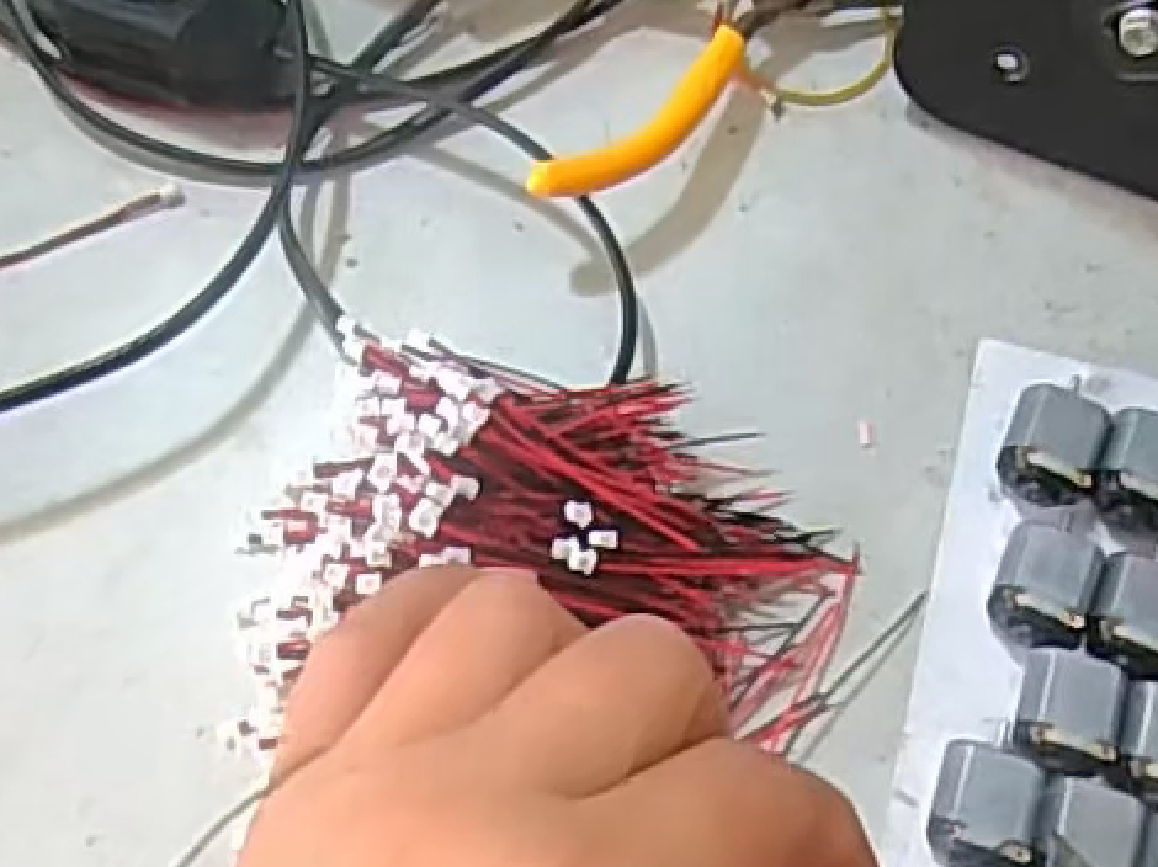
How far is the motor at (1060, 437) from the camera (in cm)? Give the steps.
Edge pixels: (1069, 388), (1037, 503)
Actual size ≈ 2.6 cm
Apparent size = √((1069 − 1037)² + (503 − 388)²) = 119 px
Focal length ≈ 1400 px
Distance from the camera = focal length × actual size / apparent size = 1400 × 2.6 / 119 = 30.6 cm
